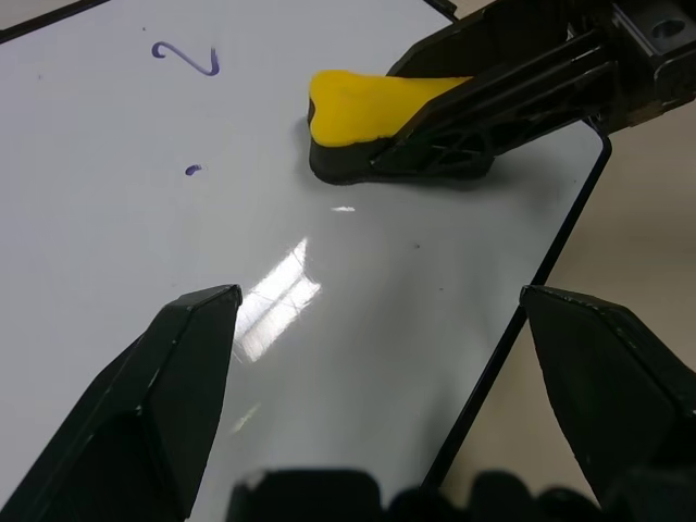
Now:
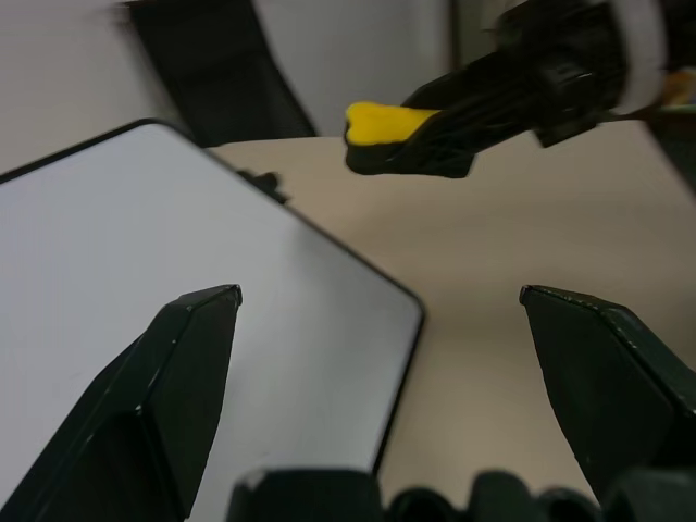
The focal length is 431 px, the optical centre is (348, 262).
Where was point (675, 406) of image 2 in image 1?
on the gripper
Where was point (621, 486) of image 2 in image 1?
on the gripper
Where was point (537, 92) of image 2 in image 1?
moved
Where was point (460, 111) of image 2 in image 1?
moved
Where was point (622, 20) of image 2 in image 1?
out of view
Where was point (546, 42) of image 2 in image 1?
out of view
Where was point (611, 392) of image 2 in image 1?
on the gripper
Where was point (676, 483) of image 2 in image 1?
on the gripper
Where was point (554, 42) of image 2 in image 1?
out of view
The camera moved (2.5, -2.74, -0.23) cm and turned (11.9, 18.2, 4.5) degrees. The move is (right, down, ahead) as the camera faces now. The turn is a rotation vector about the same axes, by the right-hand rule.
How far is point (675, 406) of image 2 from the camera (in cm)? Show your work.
Match in image 1: it moves with the camera, so can't triangulate
Estimated depth ≈ 5.8 cm
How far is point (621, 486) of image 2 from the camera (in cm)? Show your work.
Match in image 1: it moves with the camera, so can't triangulate
Estimated depth ≈ 5.2 cm
